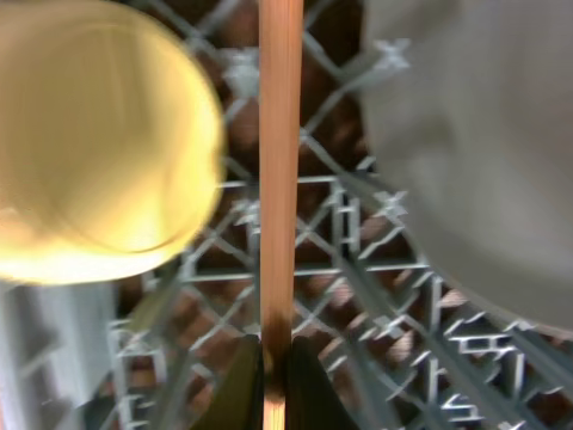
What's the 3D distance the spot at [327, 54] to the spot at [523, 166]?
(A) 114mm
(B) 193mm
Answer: (A)
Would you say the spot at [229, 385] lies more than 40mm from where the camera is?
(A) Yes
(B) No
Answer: (A)
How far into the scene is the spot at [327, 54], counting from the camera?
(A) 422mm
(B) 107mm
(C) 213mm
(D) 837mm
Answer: (C)
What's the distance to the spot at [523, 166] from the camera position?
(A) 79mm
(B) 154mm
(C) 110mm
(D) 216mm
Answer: (B)
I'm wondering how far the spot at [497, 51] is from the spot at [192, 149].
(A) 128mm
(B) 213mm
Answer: (A)
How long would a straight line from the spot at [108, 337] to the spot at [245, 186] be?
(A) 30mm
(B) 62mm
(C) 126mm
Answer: (C)
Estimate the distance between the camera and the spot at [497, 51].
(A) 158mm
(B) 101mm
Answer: (A)
